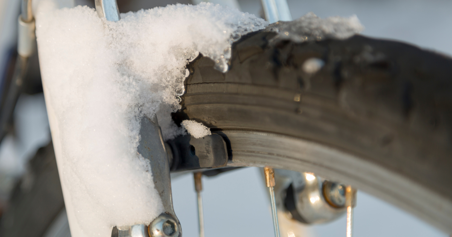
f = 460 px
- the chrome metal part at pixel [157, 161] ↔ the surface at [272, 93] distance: 6.8 centimeters
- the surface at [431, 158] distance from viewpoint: 16.4 centimeters
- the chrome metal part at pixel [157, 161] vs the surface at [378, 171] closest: the surface at [378, 171]
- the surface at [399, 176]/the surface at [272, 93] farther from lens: the surface at [272, 93]
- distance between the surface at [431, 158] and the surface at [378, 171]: 2.1 centimeters
